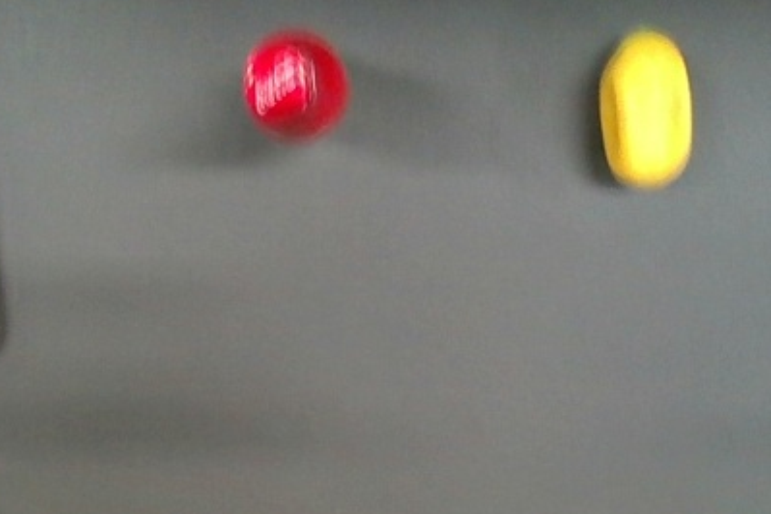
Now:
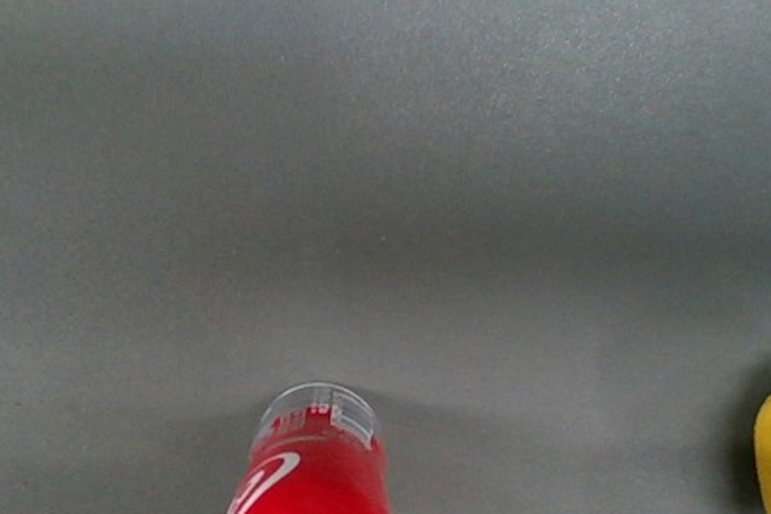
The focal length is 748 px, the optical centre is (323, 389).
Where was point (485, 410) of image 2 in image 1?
[420, 73]
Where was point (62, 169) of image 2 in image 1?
out of view
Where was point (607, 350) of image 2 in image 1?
[503, 33]
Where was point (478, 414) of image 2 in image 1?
[415, 76]
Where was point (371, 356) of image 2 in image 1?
[345, 29]
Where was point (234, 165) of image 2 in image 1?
out of view
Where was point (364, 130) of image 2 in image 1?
out of view
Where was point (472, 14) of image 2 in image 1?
out of view
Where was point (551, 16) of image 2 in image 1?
out of view
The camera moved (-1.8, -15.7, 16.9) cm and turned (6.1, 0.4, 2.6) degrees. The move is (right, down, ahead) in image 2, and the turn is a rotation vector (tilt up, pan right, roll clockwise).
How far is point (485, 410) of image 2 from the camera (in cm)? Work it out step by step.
In image 1: (420, 73)
Lens distortion: small
Without the rotation = (420, 73) rotated by (-6.1, -0.4, -2.6) degrees = (399, 160)
Shift in y = 160 − 410 = -250 px
Pixels from centre = 160 − 389 = -229 px
Depth = (focal length × move down − pixels from centre × move ahead) / shift = (748 × (-15.7) − (-229) × 16.9) / (-250) = (-11743.6 − (-3870.1)) / (-250) = -7873.5 / (-250) = 31.5 cm
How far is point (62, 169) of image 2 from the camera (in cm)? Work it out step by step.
In image 1: out of view, so can't triangulate
Depth ≈ 28.3 cm
